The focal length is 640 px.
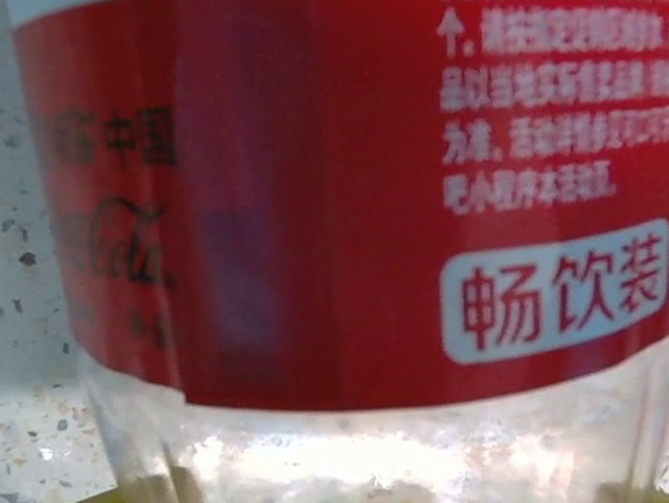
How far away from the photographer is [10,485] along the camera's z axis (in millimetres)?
118

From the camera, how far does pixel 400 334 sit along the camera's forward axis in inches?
2.35

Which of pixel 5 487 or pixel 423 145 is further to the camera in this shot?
pixel 5 487

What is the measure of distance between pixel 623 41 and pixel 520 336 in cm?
3.1

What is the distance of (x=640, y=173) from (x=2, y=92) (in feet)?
0.306

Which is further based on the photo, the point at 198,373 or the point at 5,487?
the point at 5,487

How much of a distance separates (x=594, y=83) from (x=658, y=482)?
0.107 metres

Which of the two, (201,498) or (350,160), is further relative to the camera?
(201,498)

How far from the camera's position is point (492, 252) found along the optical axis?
0.060 meters

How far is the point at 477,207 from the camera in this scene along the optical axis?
0.059 metres

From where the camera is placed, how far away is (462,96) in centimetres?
5.7

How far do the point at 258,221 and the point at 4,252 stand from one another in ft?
0.227

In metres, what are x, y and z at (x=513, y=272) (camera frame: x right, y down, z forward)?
(0.017, 0.002, 0.061)

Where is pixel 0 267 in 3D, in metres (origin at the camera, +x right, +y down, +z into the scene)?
(-0.055, 0.003, 0.110)

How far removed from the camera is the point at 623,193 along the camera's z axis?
0.212 ft

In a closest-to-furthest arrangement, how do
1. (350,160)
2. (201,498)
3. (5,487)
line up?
1. (350,160)
2. (201,498)
3. (5,487)

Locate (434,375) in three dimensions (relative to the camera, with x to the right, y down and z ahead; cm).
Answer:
(1.0, 1.2, 6.1)

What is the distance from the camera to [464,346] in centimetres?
6.1

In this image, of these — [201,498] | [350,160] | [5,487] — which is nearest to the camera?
[350,160]

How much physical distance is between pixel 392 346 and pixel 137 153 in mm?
30

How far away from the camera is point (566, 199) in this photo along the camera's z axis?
2.42 inches

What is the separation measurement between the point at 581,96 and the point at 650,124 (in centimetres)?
1.1

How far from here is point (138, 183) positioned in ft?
0.209
